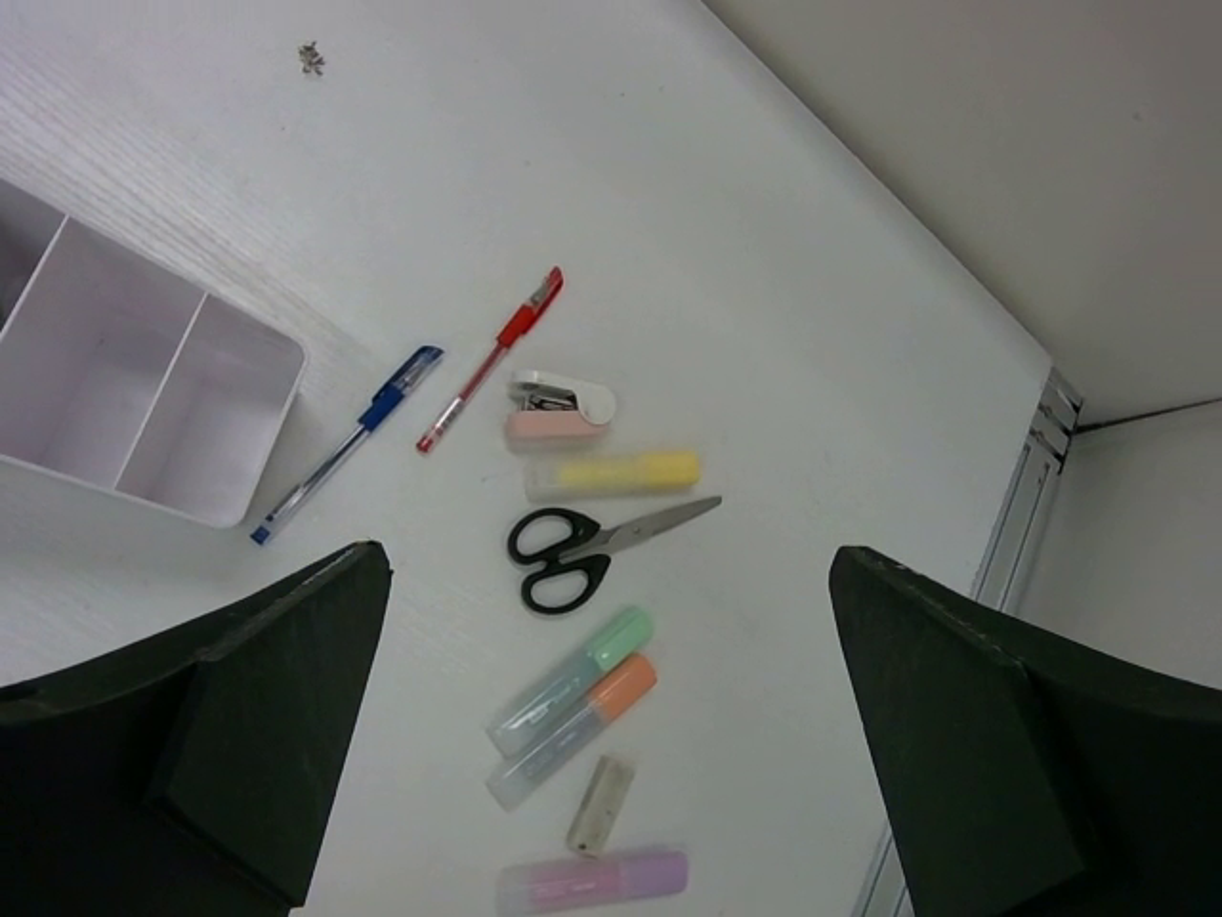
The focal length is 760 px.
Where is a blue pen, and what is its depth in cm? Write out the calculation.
Pixel: (426, 358)
Edge pixels: (252, 539), (436, 348)
Size in the image = sqrt((436 - 252)^2 + (539 - 348)^2) = 265 px
Physical size ≈ 14.7 cm
Depth = focal length * physical size / size in the image = 760 * 14.7 / 265 = 42.2 cm
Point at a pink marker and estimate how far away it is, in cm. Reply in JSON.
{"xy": [558, 887], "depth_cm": 43.2}
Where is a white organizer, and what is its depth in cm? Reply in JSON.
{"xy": [159, 415], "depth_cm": 32.0}
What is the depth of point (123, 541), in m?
0.37
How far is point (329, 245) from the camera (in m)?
0.43
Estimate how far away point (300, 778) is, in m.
0.11
